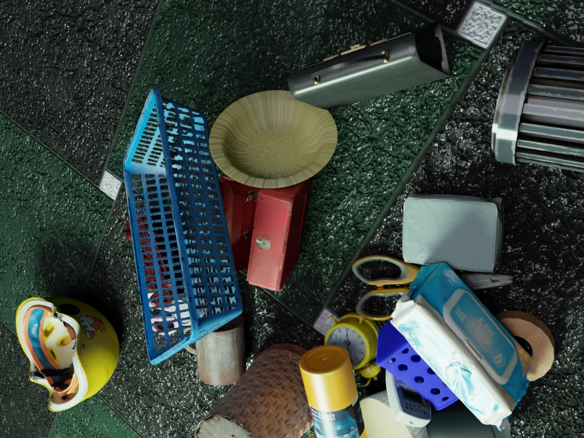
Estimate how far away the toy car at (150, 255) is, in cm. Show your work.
Edge pixels: (137, 218), (171, 302)
Physical size ≈ 16.6 cm
Size in pixels = √((171 - 137)² + (302 - 218)²) = 91 px
Focal length ≈ 560 px
Depth = focal length · physical size / size in pixels = 560 · 16.6 / 91 = 102.2 cm
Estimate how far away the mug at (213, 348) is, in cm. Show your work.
Edge pixels: (186, 350), (243, 317)
Physical size ≈ 11.7 cm
Size in pixels = √((243 - 186)² + (350 - 317)²) = 66 px
Depth = focal length · physical size / size in pixels = 560 · 11.7 / 66 = 99.3 cm
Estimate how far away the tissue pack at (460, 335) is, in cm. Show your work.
Edge pixels: (410, 284), (517, 403)
Physical size ≈ 20.6 cm
Size in pixels = √((517 - 410)² + (403 - 284)²) = 160 px
Depth = focal length · physical size / size in pixels = 560 · 20.6 / 160 = 72.1 cm
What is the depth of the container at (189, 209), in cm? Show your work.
Edge pixels: (157, 89), (192, 343)
Physical size ≈ 39.2 cm
Size in pixels = √((192 - 157)² + (343 - 89)²) = 256 px
Depth = focal length · physical size / size in pixels = 560 · 39.2 / 256 = 85.8 cm
